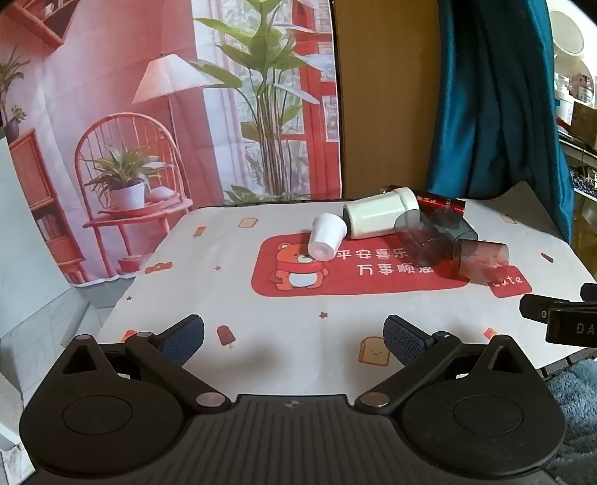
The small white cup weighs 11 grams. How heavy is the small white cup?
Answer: 11 grams
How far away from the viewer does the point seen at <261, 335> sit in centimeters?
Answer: 35 centimeters.
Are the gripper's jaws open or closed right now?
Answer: Open
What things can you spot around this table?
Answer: There are white and see-through cup-like containers on a printed mat, a blue-green curtain, and a pink backdrop showing a chair, a lamp and plants.
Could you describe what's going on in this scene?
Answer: A black two-fingered gripper is reaching toward a table covered with a pale mat that has a cartoon bear on a red panel. A few white and transparent containers are grouped near the back of the mat. Behind them are a pink room-scene backdrop, a brown panel and a blue-green curtain.
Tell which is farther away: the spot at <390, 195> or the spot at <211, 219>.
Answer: The spot at <211, 219>.
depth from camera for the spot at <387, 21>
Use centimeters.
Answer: 48 centimeters.
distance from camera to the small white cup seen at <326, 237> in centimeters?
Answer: 45 centimeters.
